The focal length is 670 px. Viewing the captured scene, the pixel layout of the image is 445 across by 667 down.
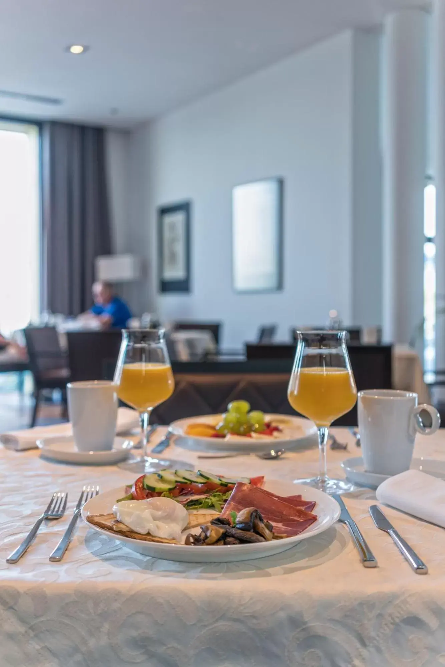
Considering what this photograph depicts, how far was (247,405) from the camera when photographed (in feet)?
4.28

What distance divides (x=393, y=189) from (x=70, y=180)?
460cm

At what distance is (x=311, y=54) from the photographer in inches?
242

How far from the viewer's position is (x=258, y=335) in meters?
6.69

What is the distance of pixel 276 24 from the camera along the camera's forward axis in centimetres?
557

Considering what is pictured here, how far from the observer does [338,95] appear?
592 centimetres

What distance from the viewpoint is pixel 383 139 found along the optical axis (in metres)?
5.61

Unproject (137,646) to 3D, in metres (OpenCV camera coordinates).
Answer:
(-0.08, 0.28, 0.59)

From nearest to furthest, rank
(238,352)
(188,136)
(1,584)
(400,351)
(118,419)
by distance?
(1,584) → (118,419) → (400,351) → (238,352) → (188,136)

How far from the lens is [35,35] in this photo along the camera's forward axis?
5746 millimetres

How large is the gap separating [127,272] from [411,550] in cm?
779

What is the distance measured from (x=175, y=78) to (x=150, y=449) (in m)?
6.33

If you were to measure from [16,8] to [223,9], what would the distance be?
1.62 metres

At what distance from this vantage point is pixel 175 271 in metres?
8.18

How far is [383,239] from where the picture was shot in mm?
5695

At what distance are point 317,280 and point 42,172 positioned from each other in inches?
164

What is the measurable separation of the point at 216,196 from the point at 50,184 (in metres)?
2.28

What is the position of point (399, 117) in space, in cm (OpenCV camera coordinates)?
(141, -172, 532)

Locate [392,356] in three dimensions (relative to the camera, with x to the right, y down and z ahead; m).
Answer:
(0.68, 0.09, 2.68)

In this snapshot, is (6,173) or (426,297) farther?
(6,173)

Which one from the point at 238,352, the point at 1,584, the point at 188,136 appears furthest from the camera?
the point at 188,136

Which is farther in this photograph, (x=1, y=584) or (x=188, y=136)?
(x=188, y=136)

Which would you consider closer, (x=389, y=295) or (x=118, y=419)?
(x=118, y=419)
